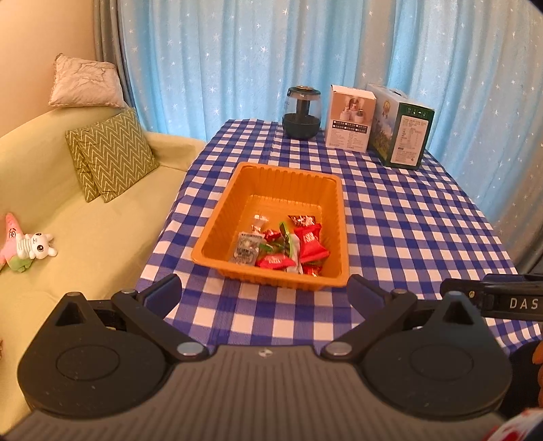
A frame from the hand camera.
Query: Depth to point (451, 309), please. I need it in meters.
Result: 0.070m
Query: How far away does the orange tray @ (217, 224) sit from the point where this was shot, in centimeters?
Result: 39.6cm
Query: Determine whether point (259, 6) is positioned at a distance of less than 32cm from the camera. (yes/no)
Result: no
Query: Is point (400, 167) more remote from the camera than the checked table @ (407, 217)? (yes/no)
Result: yes
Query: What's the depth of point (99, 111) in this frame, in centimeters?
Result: 102.9cm
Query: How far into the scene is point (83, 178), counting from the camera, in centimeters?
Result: 100.3cm
